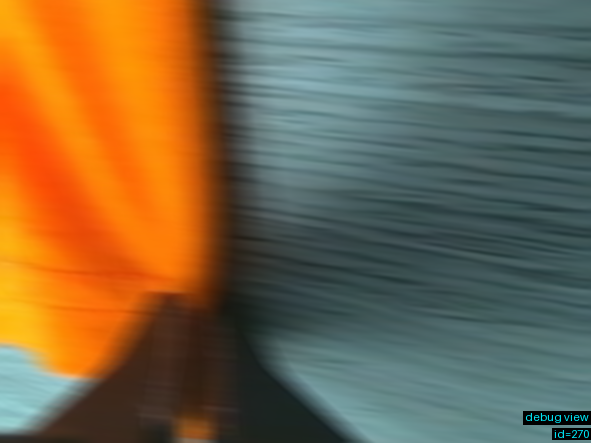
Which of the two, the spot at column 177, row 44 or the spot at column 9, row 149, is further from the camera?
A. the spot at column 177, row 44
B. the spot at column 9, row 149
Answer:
B.
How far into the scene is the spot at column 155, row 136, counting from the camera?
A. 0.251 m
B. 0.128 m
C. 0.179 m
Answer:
B.
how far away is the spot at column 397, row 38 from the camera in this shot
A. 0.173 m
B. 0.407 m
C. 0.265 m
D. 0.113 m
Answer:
D.
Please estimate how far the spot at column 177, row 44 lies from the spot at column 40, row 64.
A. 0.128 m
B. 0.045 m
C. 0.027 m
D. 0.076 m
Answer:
C.
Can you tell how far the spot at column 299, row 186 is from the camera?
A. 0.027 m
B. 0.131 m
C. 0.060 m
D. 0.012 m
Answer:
B.
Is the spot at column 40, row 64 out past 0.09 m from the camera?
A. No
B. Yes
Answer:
B.
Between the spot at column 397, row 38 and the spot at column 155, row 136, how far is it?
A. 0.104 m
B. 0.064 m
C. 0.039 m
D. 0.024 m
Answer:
C.
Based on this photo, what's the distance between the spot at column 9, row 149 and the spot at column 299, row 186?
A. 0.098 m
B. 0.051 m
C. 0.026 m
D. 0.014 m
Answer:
B.
